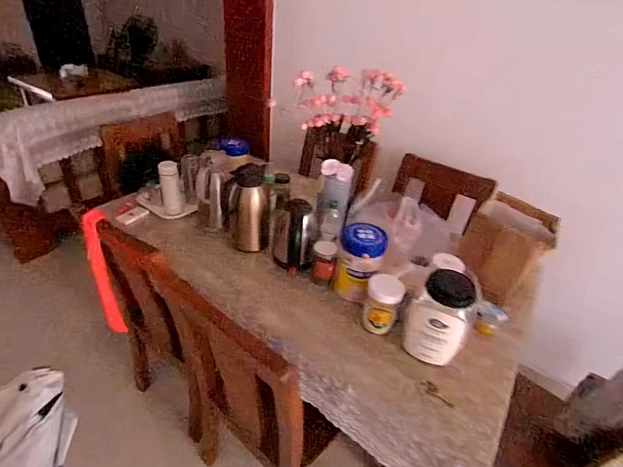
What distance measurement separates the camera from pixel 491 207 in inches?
43.91

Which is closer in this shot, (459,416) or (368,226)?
(459,416)

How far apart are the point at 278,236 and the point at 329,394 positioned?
1.621 ft

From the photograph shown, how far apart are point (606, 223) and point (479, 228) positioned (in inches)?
14.18

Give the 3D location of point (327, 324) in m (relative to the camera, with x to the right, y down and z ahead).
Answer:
(0.042, 0.257, 1.023)

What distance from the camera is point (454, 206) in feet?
4.090

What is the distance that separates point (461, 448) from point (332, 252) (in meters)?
0.569

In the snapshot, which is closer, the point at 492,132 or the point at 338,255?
the point at 338,255

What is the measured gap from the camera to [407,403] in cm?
82.7

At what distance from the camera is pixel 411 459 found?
82.7 centimetres

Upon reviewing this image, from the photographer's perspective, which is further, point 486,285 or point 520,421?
point 520,421

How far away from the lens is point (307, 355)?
0.942 m

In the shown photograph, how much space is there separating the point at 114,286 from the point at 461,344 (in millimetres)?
993

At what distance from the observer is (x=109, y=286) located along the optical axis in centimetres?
106.4

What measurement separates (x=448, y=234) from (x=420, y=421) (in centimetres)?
65.4

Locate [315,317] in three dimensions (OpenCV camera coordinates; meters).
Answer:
(0.008, 0.242, 1.044)

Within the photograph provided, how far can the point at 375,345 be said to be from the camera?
945 mm

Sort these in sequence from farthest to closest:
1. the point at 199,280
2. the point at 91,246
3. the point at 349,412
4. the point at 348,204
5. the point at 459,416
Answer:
the point at 348,204, the point at 199,280, the point at 91,246, the point at 349,412, the point at 459,416

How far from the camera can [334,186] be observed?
46.88 inches

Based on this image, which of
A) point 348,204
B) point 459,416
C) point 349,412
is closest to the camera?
point 459,416

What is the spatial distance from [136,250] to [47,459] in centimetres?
82.8

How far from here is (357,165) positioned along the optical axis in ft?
4.235

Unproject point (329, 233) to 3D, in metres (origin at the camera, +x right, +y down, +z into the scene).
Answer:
(0.054, 0.000, 1.141)
